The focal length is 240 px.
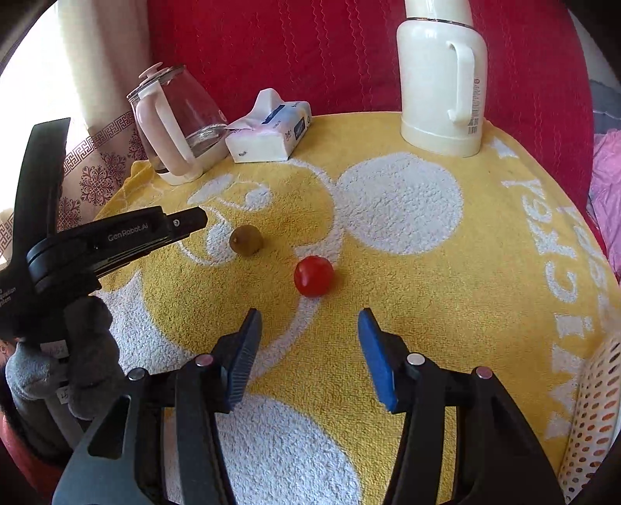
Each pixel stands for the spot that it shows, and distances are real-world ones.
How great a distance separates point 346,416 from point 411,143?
0.325m

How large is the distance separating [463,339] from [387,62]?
71.2cm

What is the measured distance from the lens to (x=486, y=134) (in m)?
0.269

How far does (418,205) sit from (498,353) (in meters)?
0.147

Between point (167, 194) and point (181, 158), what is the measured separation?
0.295ft

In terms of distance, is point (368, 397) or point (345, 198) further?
point (345, 198)

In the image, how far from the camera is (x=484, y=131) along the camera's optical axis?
10.82 inches

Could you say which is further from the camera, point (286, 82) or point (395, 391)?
point (286, 82)

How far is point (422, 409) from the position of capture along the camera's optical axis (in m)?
0.053

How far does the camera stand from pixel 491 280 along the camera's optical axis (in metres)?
0.142

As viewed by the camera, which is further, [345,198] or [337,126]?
[337,126]

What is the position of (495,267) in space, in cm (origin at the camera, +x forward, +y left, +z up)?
(14.8, -15.0, -1.0)

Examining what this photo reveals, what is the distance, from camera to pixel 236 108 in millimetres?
666

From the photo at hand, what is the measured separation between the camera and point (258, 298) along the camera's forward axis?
7.00 inches

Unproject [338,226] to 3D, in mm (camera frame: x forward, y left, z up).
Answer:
(207, -27, 25)

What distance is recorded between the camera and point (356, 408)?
0.379ft

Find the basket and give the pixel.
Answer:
(594, 408)

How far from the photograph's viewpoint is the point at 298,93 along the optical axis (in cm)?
60.1
